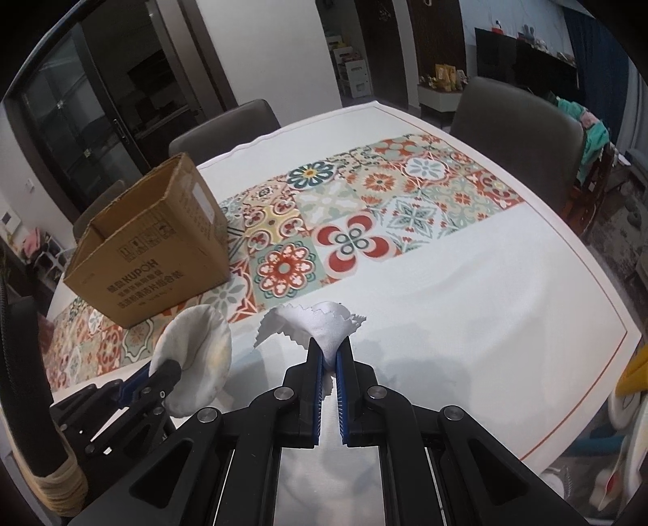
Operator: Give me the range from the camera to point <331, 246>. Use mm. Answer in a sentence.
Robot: Point <331, 246> sits about 321 mm away.
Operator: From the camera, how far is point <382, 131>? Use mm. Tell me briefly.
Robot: About 500 mm from the camera.
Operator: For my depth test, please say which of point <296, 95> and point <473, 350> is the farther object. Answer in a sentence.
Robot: Point <296, 95> is further.
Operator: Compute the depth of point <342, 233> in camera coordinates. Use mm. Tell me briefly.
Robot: Somewhere near 331 mm.
